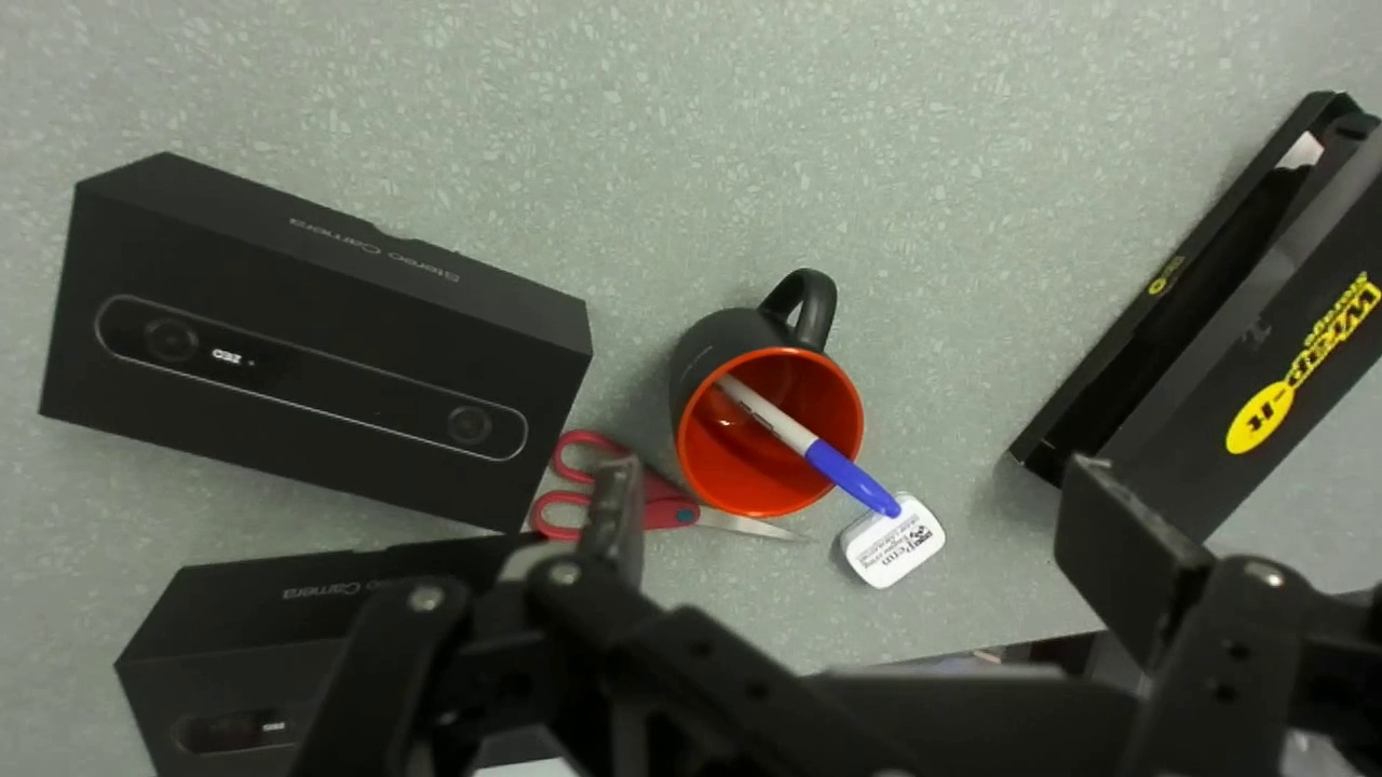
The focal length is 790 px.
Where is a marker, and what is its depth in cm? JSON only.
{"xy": [799, 438], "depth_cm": 37.4}
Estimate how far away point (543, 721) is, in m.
0.117
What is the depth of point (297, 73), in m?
0.348
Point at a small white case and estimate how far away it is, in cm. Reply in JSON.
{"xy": [885, 543], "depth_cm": 49.1}
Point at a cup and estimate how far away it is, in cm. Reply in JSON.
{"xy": [750, 478], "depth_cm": 40.1}
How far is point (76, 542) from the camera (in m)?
0.420
